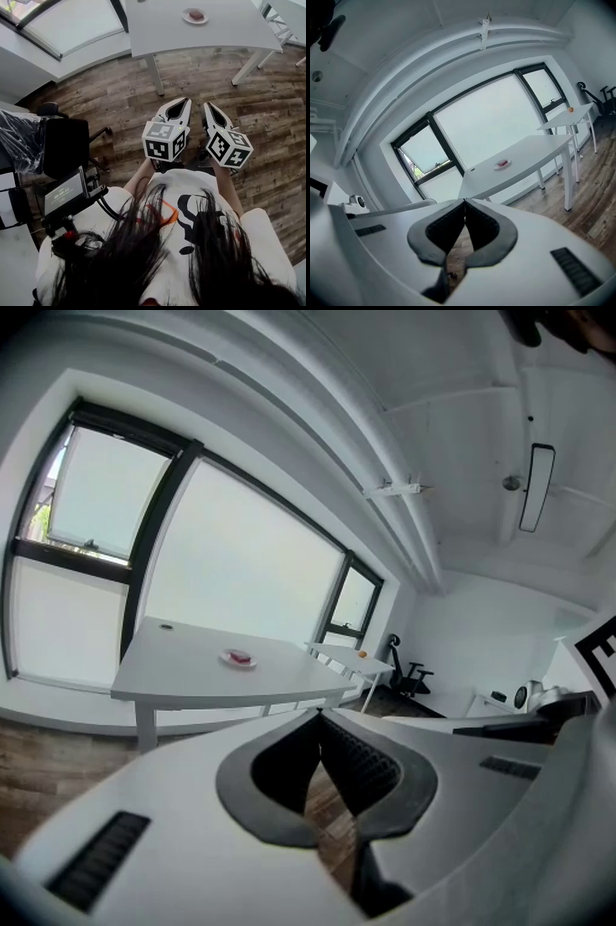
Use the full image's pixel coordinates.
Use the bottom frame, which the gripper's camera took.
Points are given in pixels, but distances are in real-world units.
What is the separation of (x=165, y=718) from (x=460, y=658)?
12.056ft

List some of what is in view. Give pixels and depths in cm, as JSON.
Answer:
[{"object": "plate", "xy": [240, 660], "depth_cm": 65.0}]

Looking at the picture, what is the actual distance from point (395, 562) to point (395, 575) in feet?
0.573

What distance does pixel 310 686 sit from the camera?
25.96 inches

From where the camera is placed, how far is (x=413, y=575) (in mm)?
2339

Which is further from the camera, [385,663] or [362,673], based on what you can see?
[385,663]

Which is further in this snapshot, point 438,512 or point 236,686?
point 438,512

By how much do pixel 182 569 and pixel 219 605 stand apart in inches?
13.84

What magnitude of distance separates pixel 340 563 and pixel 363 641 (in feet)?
3.861

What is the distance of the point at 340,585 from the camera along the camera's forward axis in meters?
1.866

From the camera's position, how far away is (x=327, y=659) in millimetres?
2076

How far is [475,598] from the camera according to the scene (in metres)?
2.281

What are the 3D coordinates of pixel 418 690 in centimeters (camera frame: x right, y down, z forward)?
(174.0, 116.9, 248.0)

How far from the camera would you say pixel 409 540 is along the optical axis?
59.17 inches

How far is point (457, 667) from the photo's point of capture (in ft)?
7.644

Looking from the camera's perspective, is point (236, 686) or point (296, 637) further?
point (296, 637)

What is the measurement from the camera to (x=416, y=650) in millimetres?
2809

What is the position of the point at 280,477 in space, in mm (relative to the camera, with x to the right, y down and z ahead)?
(-180, -880, 970)
